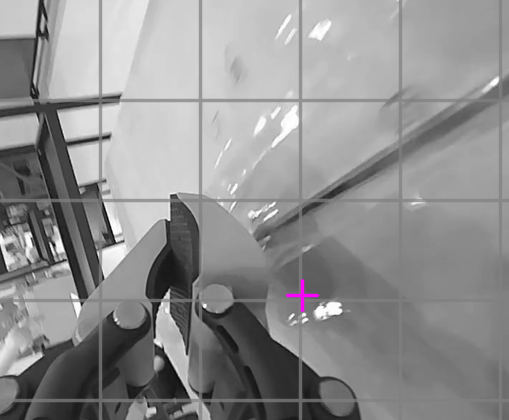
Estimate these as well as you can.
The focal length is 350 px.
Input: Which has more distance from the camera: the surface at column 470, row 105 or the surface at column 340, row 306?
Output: The surface at column 340, row 306
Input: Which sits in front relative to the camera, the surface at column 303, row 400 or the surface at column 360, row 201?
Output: The surface at column 303, row 400
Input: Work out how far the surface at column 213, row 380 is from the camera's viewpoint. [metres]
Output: Around 0.088 m
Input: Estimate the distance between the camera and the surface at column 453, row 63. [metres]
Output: Around 0.071 m
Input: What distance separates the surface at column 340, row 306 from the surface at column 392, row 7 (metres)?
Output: Around 0.081 m
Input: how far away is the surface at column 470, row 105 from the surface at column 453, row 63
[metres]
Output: Around 0.009 m
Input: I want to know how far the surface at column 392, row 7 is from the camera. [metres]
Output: Around 0.076 m
